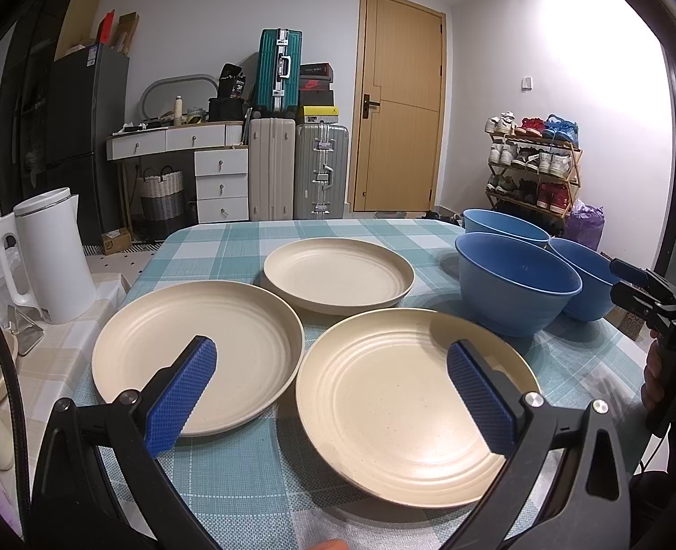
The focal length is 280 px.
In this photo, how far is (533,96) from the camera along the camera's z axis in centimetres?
158.2

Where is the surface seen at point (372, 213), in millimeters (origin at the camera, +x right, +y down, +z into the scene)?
(373, -659, 2896)

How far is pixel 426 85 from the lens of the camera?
2433 mm

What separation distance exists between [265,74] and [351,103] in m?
1.06

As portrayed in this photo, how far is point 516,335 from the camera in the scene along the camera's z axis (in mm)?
282

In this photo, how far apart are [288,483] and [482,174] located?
2972 mm

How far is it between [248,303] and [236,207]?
179.0 centimetres

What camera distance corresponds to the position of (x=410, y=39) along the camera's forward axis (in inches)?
83.82

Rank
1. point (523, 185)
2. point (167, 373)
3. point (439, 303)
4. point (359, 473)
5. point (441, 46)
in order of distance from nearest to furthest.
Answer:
point (167, 373) < point (359, 473) < point (439, 303) < point (523, 185) < point (441, 46)

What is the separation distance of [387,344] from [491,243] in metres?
0.25

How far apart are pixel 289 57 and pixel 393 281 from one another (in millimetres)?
1943

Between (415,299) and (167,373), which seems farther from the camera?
(415,299)

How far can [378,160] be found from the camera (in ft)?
8.78

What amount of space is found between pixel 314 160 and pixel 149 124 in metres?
1.40

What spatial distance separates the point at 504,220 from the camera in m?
0.54

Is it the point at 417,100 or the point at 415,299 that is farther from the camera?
the point at 417,100

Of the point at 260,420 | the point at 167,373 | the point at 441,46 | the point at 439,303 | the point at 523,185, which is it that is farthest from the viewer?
the point at 441,46

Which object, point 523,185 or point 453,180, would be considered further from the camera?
point 453,180

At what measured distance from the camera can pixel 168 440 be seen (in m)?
0.07

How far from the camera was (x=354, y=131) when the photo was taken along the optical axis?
2470 millimetres

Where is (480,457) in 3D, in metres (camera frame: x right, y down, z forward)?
(0.112, 0.145, 0.159)

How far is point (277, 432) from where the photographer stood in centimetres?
19.2

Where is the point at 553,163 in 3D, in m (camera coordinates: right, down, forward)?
(1.528, -0.746, 1.365)
